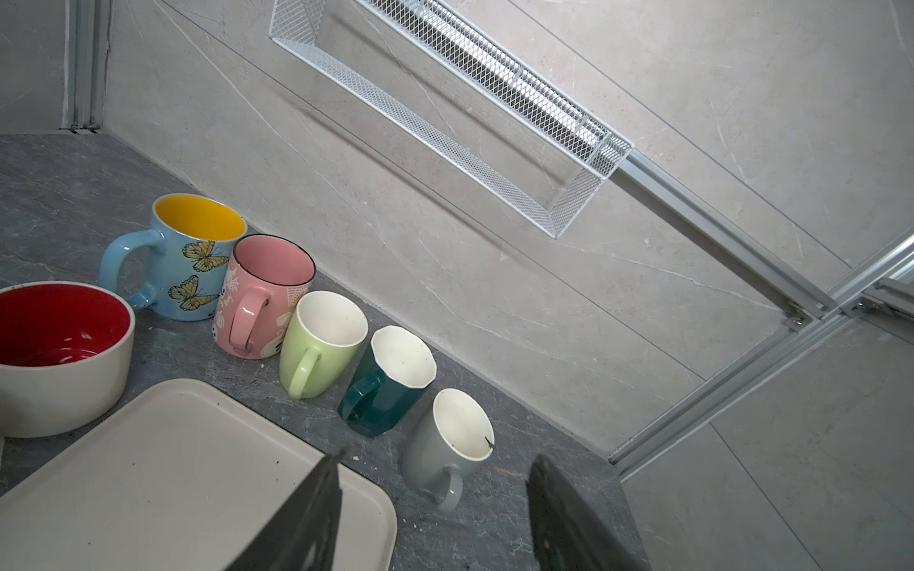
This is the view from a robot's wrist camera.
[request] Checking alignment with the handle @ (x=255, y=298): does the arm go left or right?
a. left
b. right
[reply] a.
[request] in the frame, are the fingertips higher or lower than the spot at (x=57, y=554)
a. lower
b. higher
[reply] b.
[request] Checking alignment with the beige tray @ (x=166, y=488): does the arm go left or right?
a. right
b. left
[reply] b.
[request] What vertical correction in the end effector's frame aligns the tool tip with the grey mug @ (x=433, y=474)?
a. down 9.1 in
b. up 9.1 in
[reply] a.
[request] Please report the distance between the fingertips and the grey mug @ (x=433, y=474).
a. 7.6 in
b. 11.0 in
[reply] b.
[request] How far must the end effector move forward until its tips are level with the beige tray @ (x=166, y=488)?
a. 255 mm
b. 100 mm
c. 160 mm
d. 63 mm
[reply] b.
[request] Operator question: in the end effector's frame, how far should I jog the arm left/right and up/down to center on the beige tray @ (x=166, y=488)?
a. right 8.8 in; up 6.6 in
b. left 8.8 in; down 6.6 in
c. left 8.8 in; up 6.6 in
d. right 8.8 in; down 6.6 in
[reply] b.
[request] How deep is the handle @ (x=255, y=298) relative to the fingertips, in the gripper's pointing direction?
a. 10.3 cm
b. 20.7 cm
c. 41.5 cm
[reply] b.
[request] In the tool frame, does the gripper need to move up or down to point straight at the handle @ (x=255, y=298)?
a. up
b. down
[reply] b.
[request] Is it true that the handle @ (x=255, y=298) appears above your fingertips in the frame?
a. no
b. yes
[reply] b.
